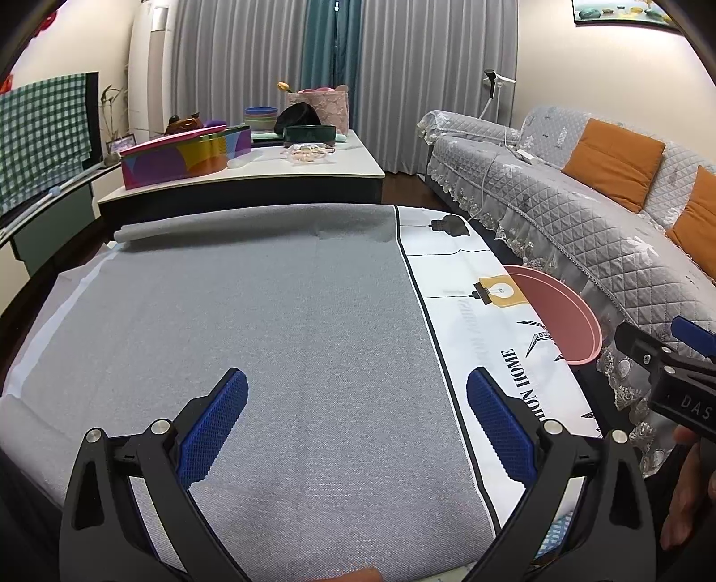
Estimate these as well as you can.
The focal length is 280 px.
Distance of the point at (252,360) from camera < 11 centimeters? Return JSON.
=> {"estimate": false}
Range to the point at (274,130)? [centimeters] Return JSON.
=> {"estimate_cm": 75}
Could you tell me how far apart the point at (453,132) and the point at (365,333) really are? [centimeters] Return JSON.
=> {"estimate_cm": 172}
